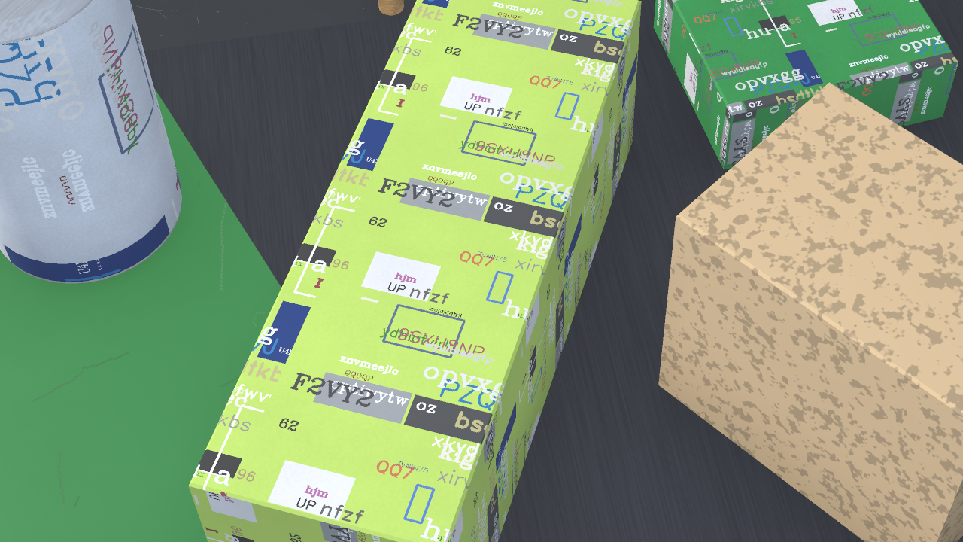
(1) Which is the more distant of the surface at (x=172, y=458) and the surface at (x=481, y=382)?
[A] the surface at (x=172, y=458)
[B] the surface at (x=481, y=382)
Solution: A
(2) So is the surface at (x=235, y=392) further from the camera than 110 cm, would you say?
[A] Yes
[B] No
Solution: B
(3) how much farther is the surface at (x=906, y=27) compared to the surface at (x=913, y=156)
[A] 11 cm
[B] 8 cm
[C] 6 cm
[D] 16 cm
Solution: A
(4) Camera distance of the surface at (x=554, y=311)?
[A] 13 cm
[B] 32 cm
[C] 21 cm
[D] 50 cm
Solution: D
(5) i need the depth for the surface at (x=516, y=309)
[A] 46 cm
[B] 29 cm
[C] 73 cm
[D] 115 cm
Solution: A
